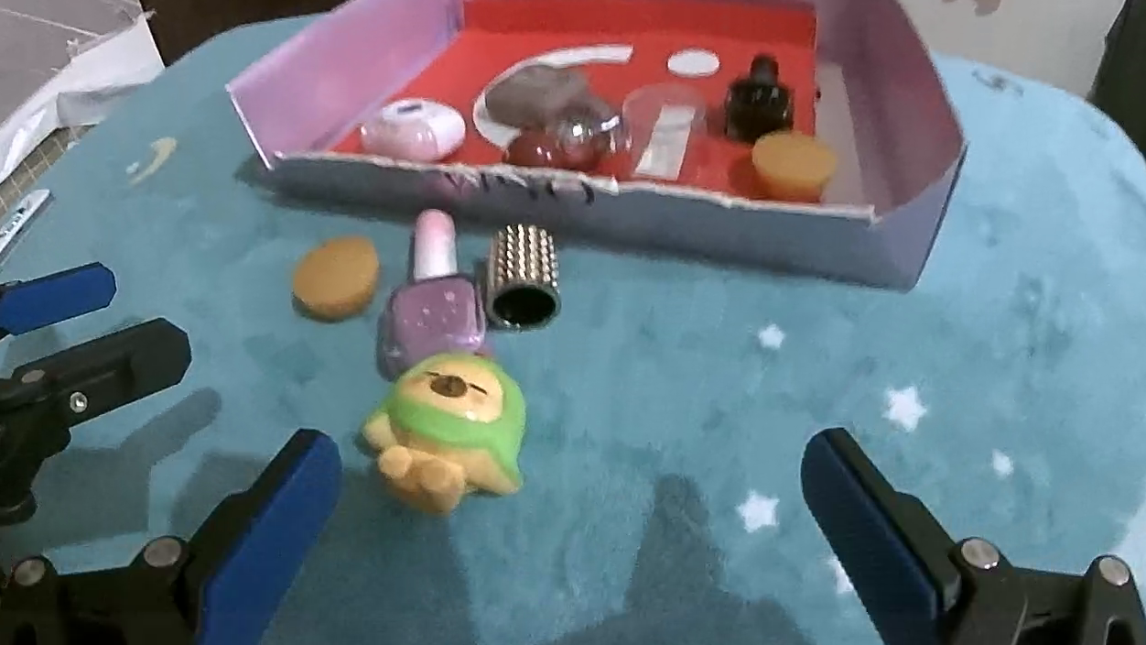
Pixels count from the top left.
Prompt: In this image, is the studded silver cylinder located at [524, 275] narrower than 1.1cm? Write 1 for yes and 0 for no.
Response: 0

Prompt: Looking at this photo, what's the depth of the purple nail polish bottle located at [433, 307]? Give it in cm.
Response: Roughly 18.5cm from the viewpoint.

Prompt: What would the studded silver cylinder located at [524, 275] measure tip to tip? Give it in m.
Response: That's around 0.037m.

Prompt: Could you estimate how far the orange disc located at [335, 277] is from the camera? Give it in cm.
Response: It's 20.7cm away.

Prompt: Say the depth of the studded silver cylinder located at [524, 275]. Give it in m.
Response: 0.186m.

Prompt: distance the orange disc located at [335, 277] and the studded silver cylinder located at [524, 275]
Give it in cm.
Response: Around 7.9cm, point to point.

